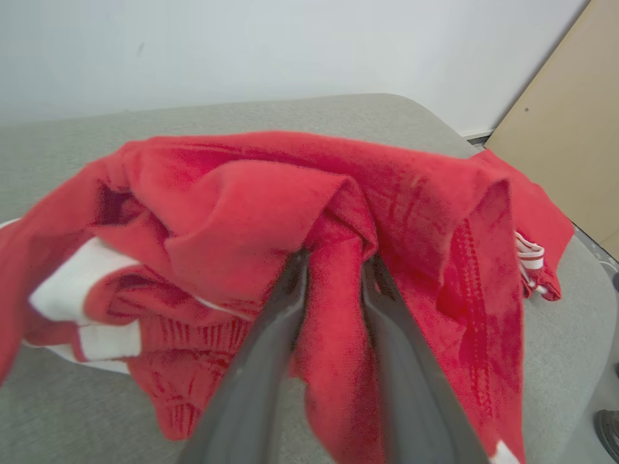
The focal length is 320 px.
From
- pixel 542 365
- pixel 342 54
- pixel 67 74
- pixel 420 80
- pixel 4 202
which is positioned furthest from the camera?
pixel 420 80

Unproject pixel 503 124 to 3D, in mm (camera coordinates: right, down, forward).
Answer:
(734, -409, 1133)

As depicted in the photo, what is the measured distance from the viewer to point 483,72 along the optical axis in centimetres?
85.9

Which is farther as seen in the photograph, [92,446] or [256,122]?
[256,122]

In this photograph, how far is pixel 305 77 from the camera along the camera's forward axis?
0.563 m

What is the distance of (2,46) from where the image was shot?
0.321 meters

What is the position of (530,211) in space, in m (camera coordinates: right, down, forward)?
(0.245, -0.023, 0.331)

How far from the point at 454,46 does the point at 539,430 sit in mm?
779

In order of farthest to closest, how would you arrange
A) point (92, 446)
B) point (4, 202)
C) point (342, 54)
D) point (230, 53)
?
point (342, 54)
point (230, 53)
point (4, 202)
point (92, 446)

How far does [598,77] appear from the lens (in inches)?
33.40

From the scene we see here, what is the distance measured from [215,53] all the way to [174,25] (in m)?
0.066

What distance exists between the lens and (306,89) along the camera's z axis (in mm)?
584

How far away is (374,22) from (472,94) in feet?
1.749

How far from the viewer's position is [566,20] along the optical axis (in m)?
0.875

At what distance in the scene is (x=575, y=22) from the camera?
0.883 metres

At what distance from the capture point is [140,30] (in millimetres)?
380

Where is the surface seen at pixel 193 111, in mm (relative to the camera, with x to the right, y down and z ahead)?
(-127, -132, 346)

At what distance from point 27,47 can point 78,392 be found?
1.259 ft

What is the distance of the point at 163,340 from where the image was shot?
4.79 inches

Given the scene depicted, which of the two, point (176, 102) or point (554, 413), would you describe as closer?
point (554, 413)

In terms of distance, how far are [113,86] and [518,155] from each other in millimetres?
1252

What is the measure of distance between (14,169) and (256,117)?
21.9cm

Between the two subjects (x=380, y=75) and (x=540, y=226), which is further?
(x=380, y=75)
